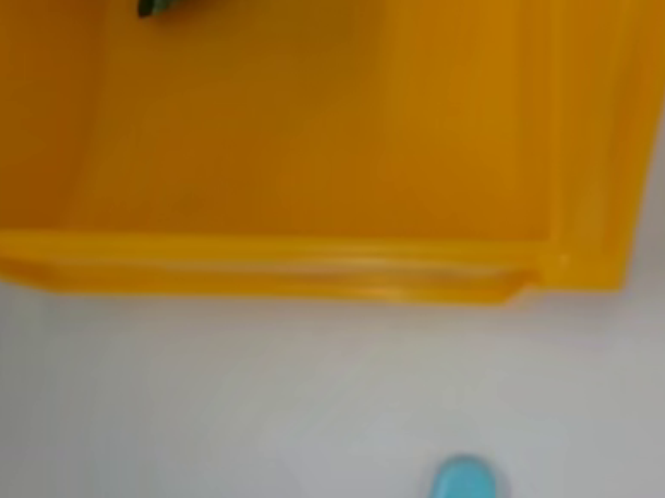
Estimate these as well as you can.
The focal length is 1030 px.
distance camera the surface at (398, 308) -> About 253 millimetres from the camera.
Of the surface at (580, 225) and the surface at (391, 365), which sits deeper in the scene? -> Farther: the surface at (391, 365)
Estimate the distance from the camera to the surface at (503, 339). -> Estimated at 249 millimetres.
Measure the straight-line distance from the surface at (503, 339) to the surface at (196, 466). -> roughly 79 millimetres
Depth check: which is nearer the camera, the surface at (218, 312) or the surface at (383, 271)? -> The surface at (383, 271) is nearer the lens.
